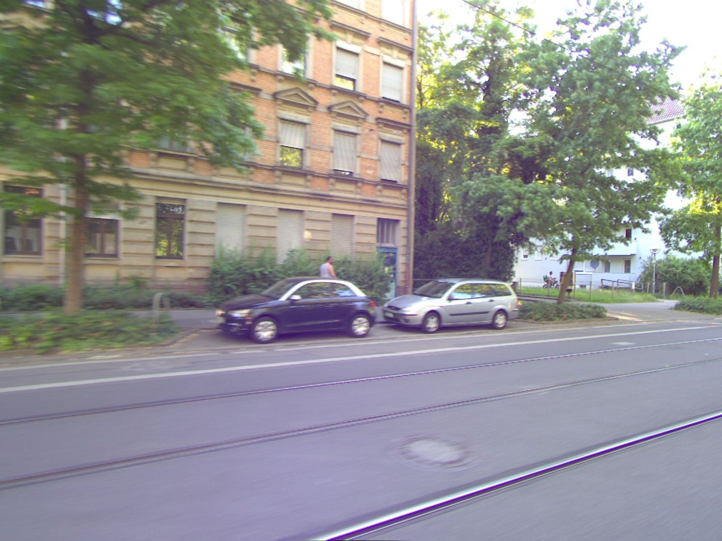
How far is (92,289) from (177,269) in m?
2.62

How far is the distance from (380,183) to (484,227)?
607 centimetres

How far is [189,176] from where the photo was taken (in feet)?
49.8

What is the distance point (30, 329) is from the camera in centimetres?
847

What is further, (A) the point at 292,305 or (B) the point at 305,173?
(B) the point at 305,173

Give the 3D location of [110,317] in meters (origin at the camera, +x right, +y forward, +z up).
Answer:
(-5.26, 9.31, -0.95)

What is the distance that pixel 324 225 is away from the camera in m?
18.0

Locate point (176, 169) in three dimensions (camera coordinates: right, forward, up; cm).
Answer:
(-625, 1506, 330)

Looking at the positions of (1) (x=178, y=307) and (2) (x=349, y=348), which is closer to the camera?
(2) (x=349, y=348)

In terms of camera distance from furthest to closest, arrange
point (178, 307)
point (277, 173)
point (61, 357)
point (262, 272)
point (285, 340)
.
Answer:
point (277, 173), point (262, 272), point (178, 307), point (285, 340), point (61, 357)

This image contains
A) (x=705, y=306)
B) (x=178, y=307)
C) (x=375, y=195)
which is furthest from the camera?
(x=705, y=306)

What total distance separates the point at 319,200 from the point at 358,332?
8141 mm

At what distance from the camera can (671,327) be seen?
43.9 ft

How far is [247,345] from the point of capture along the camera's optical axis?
9242mm

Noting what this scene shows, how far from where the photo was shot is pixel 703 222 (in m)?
22.9

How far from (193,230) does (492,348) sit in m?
11.1

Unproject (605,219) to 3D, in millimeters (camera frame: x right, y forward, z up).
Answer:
(9729, 17754, 1942)

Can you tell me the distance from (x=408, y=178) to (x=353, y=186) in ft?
10.0

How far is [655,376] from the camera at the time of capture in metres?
6.67

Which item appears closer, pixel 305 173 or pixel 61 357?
pixel 61 357

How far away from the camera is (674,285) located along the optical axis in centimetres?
3256

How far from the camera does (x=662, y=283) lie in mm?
32686

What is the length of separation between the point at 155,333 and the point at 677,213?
83.5ft
